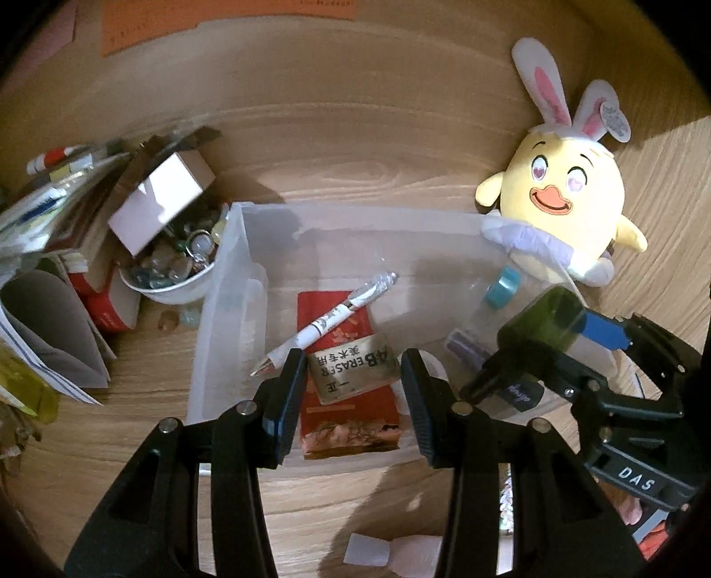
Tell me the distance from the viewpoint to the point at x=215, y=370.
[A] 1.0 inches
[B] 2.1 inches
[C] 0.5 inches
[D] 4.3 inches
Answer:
D
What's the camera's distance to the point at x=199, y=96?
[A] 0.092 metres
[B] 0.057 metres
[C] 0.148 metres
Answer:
C
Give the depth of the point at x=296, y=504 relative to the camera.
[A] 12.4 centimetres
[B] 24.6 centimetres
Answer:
A
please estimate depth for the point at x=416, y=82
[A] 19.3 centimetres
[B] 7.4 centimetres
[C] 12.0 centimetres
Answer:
A
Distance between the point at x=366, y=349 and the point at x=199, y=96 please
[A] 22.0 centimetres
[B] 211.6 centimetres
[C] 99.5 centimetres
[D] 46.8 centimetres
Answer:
A
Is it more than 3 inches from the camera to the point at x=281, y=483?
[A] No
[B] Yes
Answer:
B
